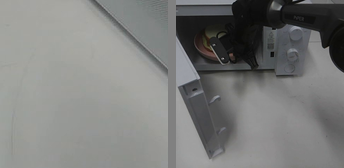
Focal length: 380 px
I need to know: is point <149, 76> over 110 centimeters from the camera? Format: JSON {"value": false}
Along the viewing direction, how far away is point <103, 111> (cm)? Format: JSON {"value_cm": 43.7}
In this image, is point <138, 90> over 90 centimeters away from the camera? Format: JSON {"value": false}
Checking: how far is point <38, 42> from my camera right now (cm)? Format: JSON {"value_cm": 49.5}
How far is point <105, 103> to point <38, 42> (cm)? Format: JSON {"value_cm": 12.4}
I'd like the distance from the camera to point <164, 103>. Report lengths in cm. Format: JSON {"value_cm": 44.8}
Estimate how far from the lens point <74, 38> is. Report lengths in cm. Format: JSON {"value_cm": 50.3}
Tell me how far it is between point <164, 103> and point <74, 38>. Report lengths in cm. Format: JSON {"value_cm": 13.9}
